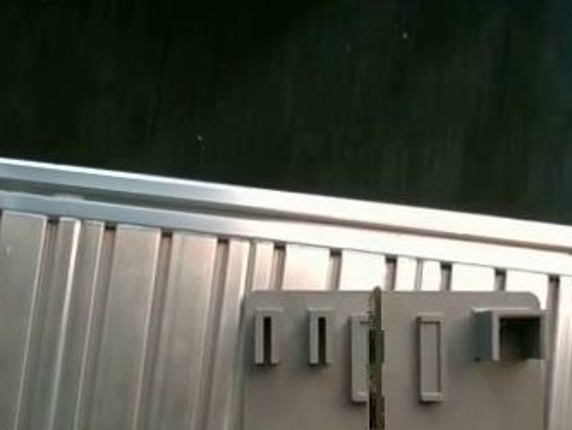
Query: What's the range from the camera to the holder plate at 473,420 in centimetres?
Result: Maybe 45.0 centimetres.
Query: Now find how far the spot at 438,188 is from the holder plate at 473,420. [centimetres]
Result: 88.7 centimetres
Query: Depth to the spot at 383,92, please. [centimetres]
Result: Around 134.0 centimetres.
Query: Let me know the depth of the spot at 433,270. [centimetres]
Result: 47.6 centimetres.
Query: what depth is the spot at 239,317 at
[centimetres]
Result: Roughly 47.1 centimetres from the viewpoint.
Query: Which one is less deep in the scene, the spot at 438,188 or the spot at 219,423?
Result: That would be the spot at 219,423.
